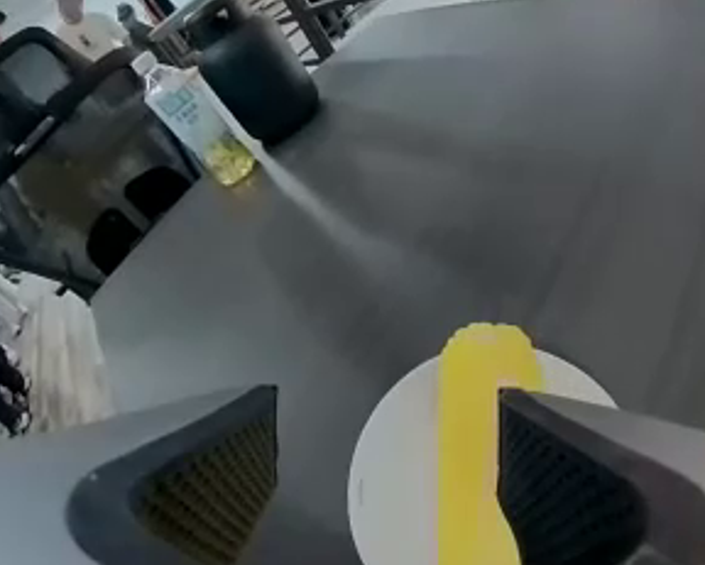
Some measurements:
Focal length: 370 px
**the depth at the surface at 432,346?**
251 millimetres

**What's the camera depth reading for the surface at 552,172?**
265 millimetres

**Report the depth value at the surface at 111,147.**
698 millimetres

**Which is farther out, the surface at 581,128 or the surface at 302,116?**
the surface at 302,116

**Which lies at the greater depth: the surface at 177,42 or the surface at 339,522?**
the surface at 177,42

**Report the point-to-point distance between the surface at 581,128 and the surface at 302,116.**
389 millimetres

